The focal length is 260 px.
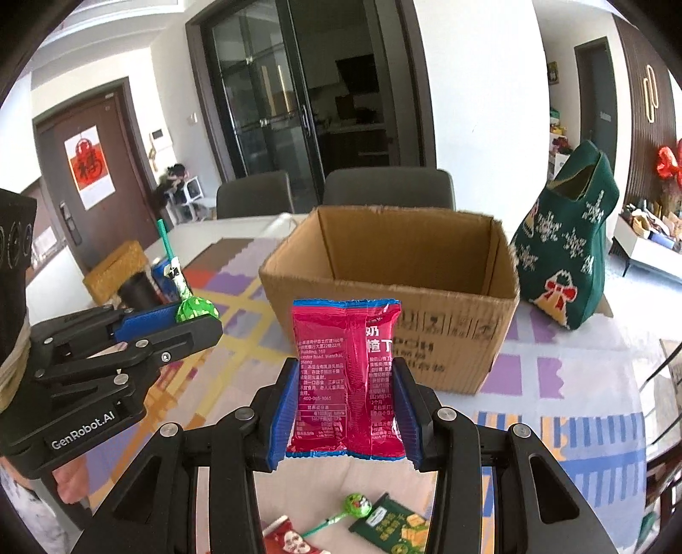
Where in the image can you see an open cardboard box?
(392, 294)

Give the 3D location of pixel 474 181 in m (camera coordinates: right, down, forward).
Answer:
(0.667, -0.580, 1.150)

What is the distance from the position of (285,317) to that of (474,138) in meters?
1.277

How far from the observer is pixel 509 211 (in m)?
1.165

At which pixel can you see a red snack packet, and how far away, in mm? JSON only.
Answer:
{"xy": [346, 379], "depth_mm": 105}

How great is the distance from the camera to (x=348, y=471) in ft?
0.729

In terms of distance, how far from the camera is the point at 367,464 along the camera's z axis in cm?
22.6

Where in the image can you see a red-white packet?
[290, 539]

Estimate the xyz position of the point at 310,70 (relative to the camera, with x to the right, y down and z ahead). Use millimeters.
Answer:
(-448, -2875, 2455)

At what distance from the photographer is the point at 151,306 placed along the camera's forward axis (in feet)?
1.544

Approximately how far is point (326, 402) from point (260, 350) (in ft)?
0.966

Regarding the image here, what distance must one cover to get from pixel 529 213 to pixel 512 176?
1.064 m

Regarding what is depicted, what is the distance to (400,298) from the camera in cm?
19.7

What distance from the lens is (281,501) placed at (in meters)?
0.201

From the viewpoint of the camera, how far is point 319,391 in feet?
0.346

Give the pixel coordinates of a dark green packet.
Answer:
(390,526)

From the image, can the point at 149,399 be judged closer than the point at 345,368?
No

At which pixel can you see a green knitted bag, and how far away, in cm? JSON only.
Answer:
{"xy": [567, 264], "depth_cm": 25.0}

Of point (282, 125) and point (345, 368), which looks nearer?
point (345, 368)

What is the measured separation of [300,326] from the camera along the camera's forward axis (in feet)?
0.400

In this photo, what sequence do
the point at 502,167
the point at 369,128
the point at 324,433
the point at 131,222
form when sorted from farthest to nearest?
1. the point at 369,128
2. the point at 131,222
3. the point at 502,167
4. the point at 324,433

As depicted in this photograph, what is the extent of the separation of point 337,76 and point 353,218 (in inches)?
132.40
